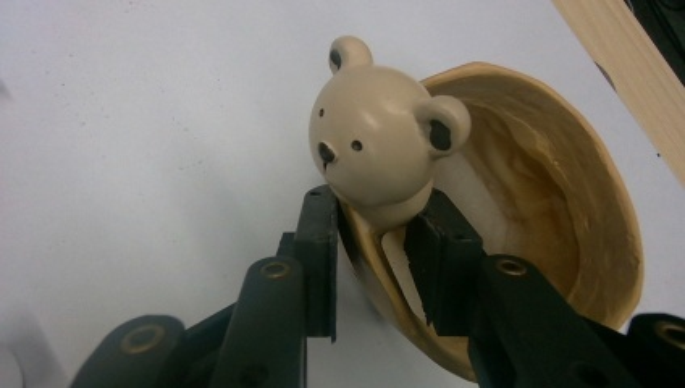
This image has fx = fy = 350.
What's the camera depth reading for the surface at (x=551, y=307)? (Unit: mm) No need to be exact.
61 millimeters
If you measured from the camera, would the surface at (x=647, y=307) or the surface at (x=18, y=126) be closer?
The surface at (x=18, y=126)
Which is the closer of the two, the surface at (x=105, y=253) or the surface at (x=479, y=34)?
The surface at (x=105, y=253)
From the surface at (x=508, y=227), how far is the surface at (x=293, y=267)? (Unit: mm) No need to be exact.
122 millimeters
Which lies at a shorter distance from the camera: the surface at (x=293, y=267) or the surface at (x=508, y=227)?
The surface at (x=293, y=267)
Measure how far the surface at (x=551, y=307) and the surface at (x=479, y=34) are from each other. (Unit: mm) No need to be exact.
178 millimeters
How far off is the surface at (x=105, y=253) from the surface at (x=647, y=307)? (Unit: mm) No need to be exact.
255 millimeters
